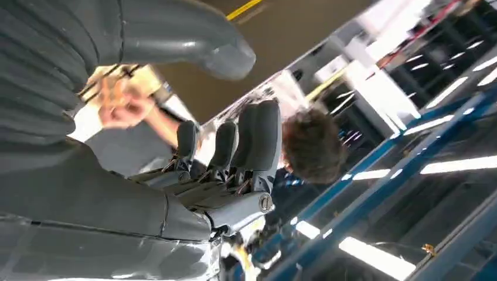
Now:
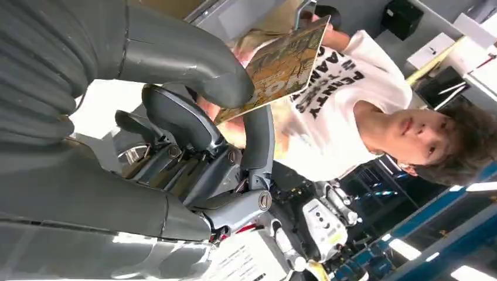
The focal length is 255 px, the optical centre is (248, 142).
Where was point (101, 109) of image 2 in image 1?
[78, 127]
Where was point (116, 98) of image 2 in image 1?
[92, 117]
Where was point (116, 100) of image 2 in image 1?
[92, 119]
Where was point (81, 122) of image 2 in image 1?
hidden
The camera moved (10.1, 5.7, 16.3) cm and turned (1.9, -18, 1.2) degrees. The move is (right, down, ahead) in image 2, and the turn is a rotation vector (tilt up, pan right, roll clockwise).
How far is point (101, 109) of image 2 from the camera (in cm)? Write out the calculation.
Same point in image 1: (78, 127)
Lens distortion: small
Without the rotation = (78, 127) rotated by (-1.9, 18, -1.2) degrees = (176, 139)
Disparity in x = 176 − 101 = 75 px
Pixels from centre = 176 − 248 = -72 px
Depth = (focal length × move right − pixels from centre × move ahead) / disparity = (255 × 10.1 − (-72) × 16.3) / 75 = (2575.5 − (-1173.6)) / 75 = 3749.1 / 75 = 50.0 cm
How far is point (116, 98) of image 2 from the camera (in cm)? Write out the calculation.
Same point in image 1: (92, 117)
Lens distortion: small
Without the rotation = (92, 117) rotated by (-1.9, 18, -1.2) degrees = (187, 130)
Disparity in x = 187 − 116 = 71 px
Pixels from centre = 187 − 248 = -61 px
Depth = (focal length × move right − pixels from centre × move ahead) / disparity = (255 × 10.1 − (-61) × 16.3) / 71 = (2575.5 − (-994.3)) / 71 = 3569.8 / 71 = 50.3 cm
